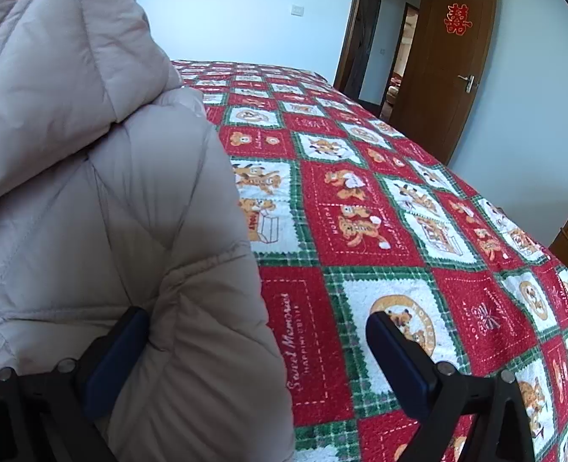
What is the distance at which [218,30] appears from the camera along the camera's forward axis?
153.0 cm

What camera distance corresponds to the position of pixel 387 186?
28.5cm

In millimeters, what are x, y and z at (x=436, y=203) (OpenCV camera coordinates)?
(192, -35, 284)

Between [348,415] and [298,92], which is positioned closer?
[348,415]

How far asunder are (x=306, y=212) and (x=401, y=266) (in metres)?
0.09

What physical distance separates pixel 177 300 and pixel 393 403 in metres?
0.12

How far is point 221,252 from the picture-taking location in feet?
0.36

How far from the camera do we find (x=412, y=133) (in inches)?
82.74

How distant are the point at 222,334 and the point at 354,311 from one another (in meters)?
0.09

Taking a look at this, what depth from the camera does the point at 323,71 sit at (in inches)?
75.14

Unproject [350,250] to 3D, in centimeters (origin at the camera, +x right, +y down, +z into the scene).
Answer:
(5.0, 1.4, 18.8)

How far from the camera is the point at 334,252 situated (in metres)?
0.18

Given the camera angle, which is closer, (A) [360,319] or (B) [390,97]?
(A) [360,319]

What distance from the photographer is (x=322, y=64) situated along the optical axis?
6.107 ft

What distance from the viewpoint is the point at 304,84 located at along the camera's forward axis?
67.9 centimetres

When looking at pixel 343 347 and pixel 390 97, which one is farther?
pixel 390 97
